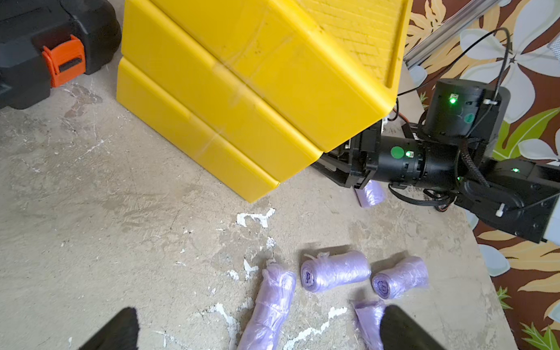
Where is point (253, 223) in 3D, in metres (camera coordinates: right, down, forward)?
(-0.036, 0.059, 0.358)

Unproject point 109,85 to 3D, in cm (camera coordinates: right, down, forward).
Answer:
(-20.6, -10.1, 31.5)

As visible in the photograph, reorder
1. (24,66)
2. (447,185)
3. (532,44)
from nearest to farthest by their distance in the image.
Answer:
(24,66)
(447,185)
(532,44)

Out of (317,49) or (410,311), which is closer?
(317,49)

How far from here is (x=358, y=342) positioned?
15.10 inches

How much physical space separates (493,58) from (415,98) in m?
0.187

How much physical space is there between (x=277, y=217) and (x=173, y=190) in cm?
14.3

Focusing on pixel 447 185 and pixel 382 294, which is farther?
pixel 382 294

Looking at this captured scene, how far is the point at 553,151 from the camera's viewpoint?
60.5 centimetres

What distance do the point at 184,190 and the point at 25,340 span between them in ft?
0.586

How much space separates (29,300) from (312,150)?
10.57 inches

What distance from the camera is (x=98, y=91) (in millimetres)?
306

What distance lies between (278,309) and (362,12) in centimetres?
28.2

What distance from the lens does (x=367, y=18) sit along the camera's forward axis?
230 mm

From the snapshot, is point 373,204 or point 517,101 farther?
point 517,101

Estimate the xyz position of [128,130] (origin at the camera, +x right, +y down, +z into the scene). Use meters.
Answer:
(-0.178, -0.049, 0.309)

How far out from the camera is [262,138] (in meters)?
0.258

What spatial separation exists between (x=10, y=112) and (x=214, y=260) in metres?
0.250

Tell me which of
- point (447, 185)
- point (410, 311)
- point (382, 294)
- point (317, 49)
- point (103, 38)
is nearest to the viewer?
point (317, 49)

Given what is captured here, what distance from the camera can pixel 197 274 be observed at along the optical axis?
29.8 centimetres

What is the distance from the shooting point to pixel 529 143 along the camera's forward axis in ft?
2.089

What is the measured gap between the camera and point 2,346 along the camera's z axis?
203 millimetres

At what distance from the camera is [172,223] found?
11.89 inches
